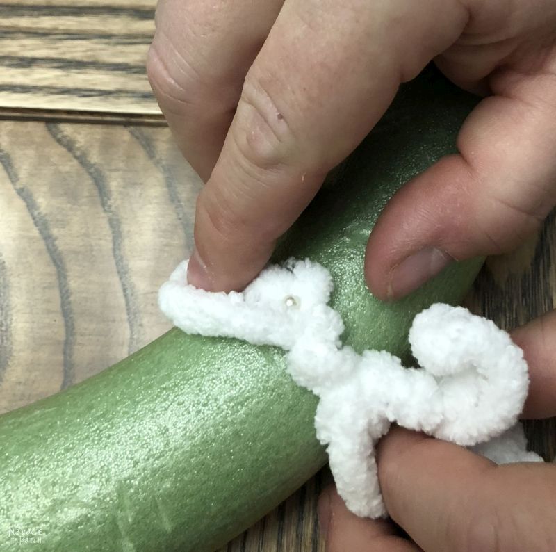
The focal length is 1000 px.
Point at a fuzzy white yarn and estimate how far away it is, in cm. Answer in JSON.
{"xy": [370, 379], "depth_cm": 18.4}
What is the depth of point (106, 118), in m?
0.244
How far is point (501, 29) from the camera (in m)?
0.174
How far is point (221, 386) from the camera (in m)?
0.186
